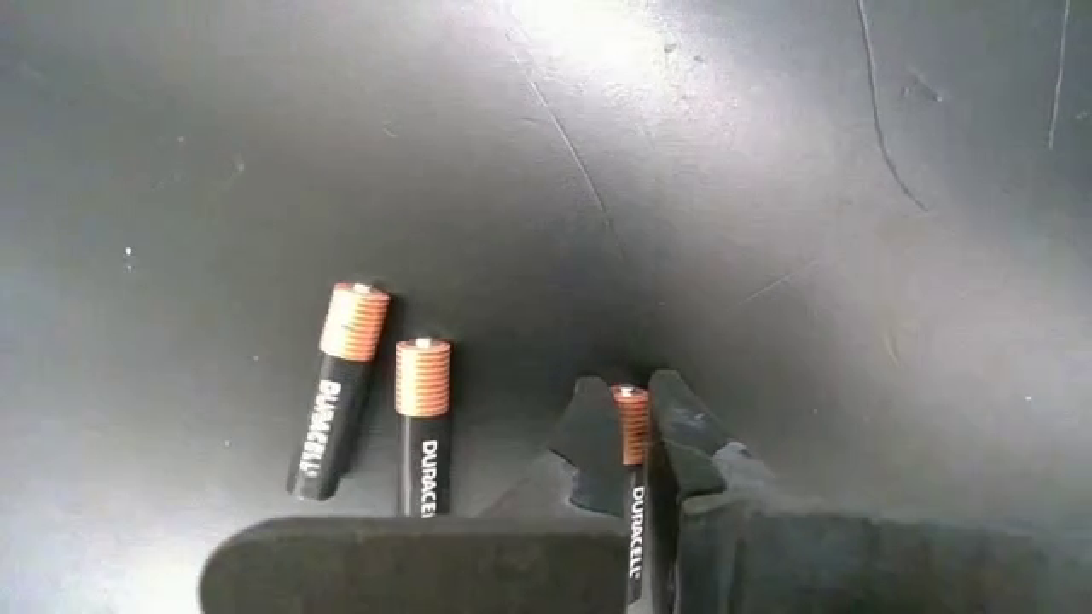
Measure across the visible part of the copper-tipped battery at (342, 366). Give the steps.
Actual size ≈ 4.8 cm
Endpoints: (308, 499), (364, 284)
Size in pixels = √((364 - 308)² + (499 - 284)²) = 222 px
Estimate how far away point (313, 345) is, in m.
0.120
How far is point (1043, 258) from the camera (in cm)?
11.3
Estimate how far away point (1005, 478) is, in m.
0.122
